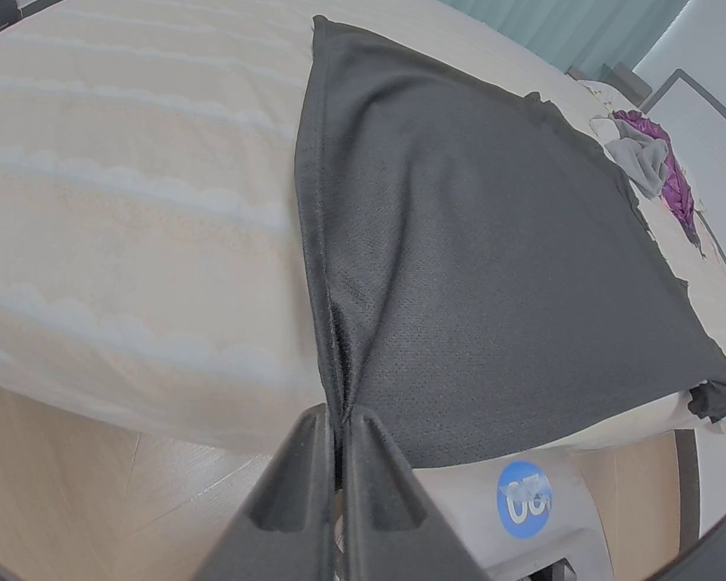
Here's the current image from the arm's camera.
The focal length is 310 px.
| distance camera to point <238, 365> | 12.8 cm. |
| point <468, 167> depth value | 23.1 cm. |
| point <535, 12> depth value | 107.2 cm. |
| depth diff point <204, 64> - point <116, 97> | 4.7 cm. |
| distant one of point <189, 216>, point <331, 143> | Point <331, 143>. |
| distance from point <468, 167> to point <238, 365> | 22.0 cm. |
